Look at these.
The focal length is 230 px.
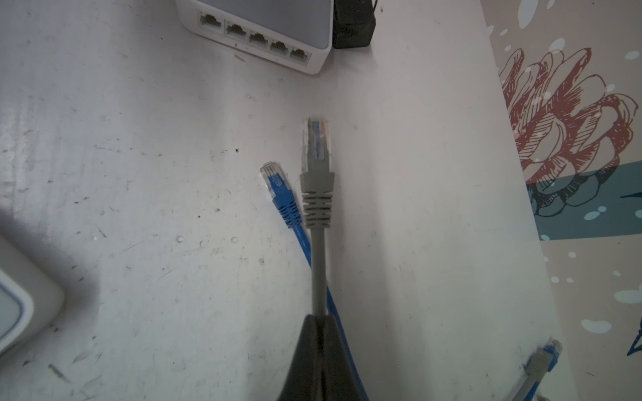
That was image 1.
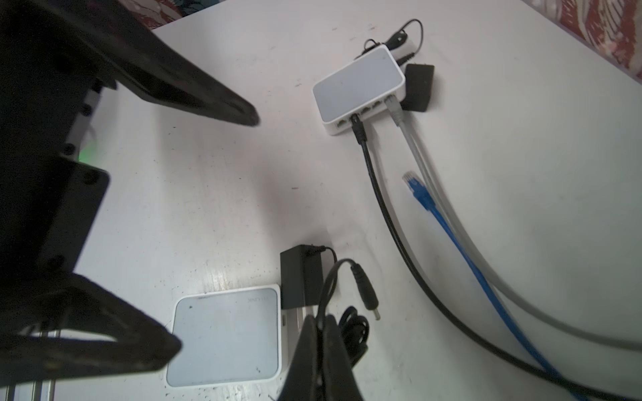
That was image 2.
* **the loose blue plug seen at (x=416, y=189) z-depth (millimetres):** 240
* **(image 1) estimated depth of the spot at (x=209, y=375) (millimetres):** 122
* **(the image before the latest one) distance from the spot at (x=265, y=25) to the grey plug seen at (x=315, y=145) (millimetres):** 110
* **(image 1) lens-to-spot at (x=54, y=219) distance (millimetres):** 106
